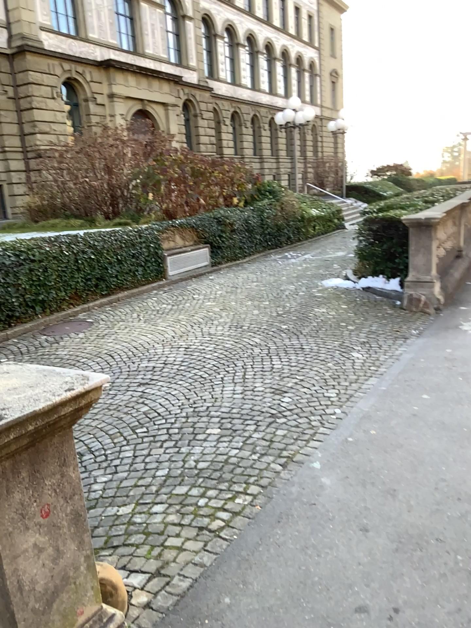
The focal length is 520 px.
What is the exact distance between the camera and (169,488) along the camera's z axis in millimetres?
3105

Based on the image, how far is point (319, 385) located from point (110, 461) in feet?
6.43

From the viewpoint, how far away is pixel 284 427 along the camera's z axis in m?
3.85

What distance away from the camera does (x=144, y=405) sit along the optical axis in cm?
464

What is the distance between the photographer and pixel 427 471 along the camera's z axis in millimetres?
3072

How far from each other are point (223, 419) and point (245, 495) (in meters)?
1.20

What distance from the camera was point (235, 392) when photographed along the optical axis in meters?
4.68

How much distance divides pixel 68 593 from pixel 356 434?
92.6 inches

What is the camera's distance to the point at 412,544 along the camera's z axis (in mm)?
2436

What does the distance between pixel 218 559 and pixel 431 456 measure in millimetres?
1575

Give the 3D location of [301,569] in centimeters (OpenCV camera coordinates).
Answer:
(30, 117, 230)

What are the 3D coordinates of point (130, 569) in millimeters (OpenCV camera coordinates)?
(-474, 1191, 2350)

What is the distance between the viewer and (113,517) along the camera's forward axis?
2.82 m

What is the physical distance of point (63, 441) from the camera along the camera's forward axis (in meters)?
1.68

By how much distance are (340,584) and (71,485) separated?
1266 mm

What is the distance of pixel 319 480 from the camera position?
3025mm

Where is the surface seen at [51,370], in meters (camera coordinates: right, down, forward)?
(-0.60, 0.21, 1.70)
